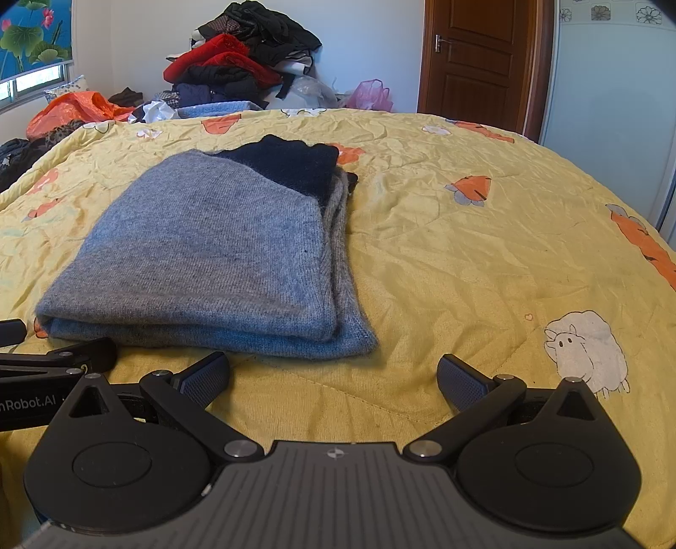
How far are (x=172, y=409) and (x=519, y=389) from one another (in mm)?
94

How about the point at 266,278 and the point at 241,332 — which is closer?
the point at 241,332

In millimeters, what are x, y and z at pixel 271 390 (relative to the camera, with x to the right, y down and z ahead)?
(-28, 48, 133)

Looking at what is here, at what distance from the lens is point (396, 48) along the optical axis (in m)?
1.771

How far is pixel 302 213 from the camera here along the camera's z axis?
0.599 feet

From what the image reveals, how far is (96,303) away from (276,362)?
0.107m

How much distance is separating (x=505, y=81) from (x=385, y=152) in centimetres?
229.7

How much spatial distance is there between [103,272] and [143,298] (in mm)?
49

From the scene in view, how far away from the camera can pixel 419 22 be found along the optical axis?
1618 millimetres

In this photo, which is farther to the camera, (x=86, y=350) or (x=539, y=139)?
(x=539, y=139)

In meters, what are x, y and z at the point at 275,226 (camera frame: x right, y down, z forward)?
(-0.036, -0.035, 0.188)

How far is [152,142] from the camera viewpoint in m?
0.481

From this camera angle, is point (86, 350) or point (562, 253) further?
point (562, 253)

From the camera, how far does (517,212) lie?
0.278 metres

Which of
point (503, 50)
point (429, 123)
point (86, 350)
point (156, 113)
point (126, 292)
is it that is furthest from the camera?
point (503, 50)

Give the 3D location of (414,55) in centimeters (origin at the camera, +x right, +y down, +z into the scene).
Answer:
(58.3, -165.2, 179.3)

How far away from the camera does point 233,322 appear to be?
137mm

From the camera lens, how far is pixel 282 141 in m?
0.305

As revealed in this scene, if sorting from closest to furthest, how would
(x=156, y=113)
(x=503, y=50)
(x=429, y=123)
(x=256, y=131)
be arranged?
1. (x=256, y=131)
2. (x=429, y=123)
3. (x=156, y=113)
4. (x=503, y=50)

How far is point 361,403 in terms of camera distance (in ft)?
0.424

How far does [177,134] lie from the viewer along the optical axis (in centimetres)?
50.6

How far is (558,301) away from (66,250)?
414mm

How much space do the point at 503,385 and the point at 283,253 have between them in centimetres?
13.2
